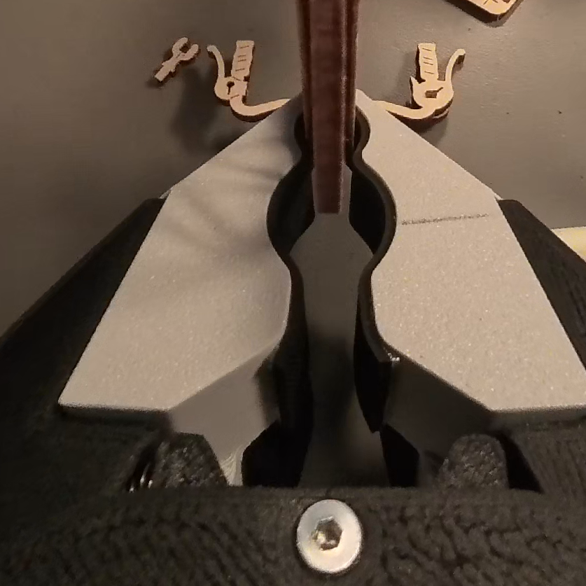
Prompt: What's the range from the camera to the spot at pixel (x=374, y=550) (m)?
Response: 0.057 m

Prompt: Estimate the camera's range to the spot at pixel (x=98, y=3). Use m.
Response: 0.176 m

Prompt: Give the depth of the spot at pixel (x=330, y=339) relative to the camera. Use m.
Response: 0.151 m

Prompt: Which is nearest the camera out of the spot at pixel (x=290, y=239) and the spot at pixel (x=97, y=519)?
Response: The spot at pixel (x=97, y=519)

